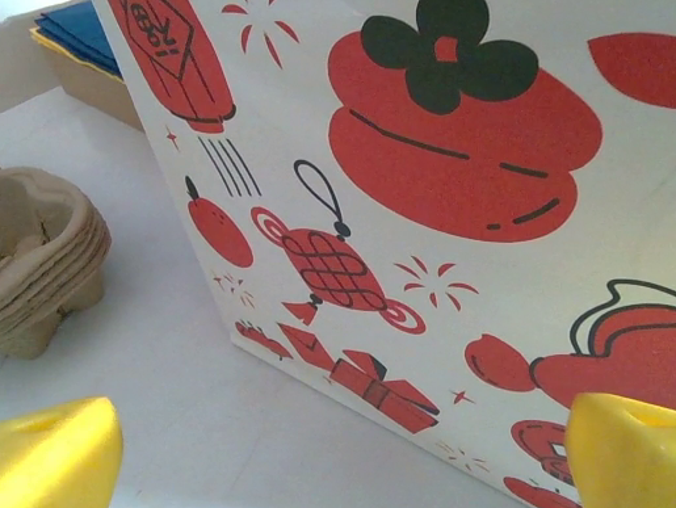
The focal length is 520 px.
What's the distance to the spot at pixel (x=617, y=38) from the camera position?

8.0cm.

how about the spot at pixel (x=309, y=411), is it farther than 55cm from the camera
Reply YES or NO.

NO.

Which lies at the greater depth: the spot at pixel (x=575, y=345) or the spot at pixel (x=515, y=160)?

The spot at pixel (x=575, y=345).

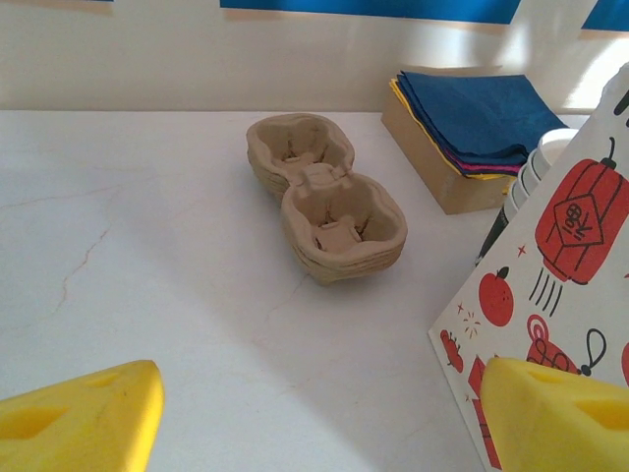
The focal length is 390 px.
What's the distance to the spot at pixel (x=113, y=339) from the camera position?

31.9cm.

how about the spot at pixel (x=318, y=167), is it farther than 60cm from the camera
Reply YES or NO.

NO.

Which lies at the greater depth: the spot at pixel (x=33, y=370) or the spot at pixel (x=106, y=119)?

The spot at pixel (x=106, y=119).

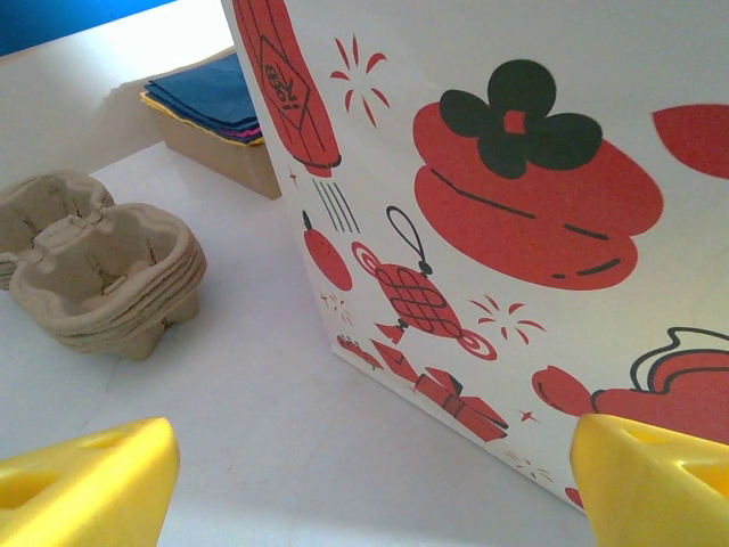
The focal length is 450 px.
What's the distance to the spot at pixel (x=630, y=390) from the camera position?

13.3cm.

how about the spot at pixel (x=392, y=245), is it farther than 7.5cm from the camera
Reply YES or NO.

YES.

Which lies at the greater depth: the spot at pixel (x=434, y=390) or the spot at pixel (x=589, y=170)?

The spot at pixel (x=434, y=390).

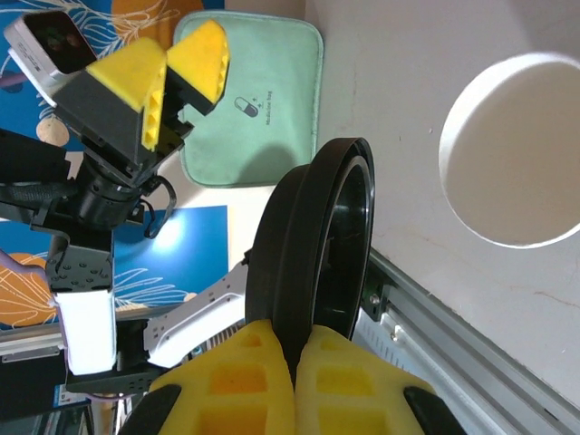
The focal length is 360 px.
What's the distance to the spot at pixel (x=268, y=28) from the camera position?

51.3cm.

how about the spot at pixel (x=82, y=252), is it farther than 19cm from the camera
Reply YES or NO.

YES.

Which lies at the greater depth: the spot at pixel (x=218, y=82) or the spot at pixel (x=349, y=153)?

The spot at pixel (x=218, y=82).

